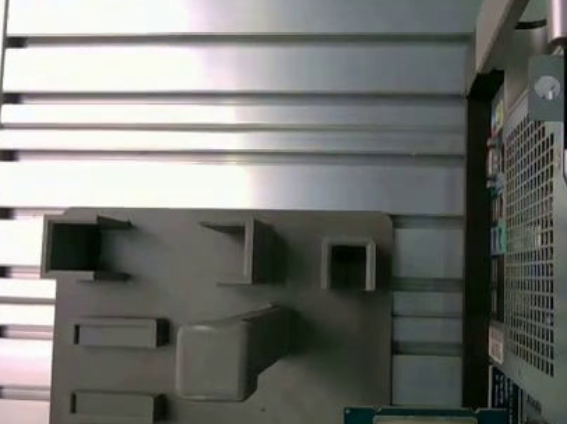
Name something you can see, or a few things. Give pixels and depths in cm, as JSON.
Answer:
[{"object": "grey fixture plate", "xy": [306, 329], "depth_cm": 34.0}]

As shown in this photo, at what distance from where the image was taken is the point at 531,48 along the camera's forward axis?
272 mm

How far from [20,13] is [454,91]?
0.30 metres

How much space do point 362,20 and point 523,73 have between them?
12.5 centimetres

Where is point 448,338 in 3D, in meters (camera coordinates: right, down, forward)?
(0.102, 0.078, 0.329)

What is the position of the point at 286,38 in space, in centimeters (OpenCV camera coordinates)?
(0.3, -11.4, 36.9)

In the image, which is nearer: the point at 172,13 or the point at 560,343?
the point at 560,343

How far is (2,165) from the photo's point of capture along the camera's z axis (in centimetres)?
39.8

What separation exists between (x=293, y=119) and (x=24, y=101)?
0.618 feet

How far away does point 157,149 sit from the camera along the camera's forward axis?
1.242 ft

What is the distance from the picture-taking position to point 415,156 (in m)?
0.34

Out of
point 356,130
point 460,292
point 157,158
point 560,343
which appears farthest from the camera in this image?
point 157,158

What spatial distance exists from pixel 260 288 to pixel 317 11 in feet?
0.60

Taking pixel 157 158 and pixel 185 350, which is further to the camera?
pixel 157 158

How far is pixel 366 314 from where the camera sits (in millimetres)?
335

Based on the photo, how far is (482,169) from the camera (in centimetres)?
31.7

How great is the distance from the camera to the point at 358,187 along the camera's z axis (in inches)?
13.72

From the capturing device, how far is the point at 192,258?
1.176ft
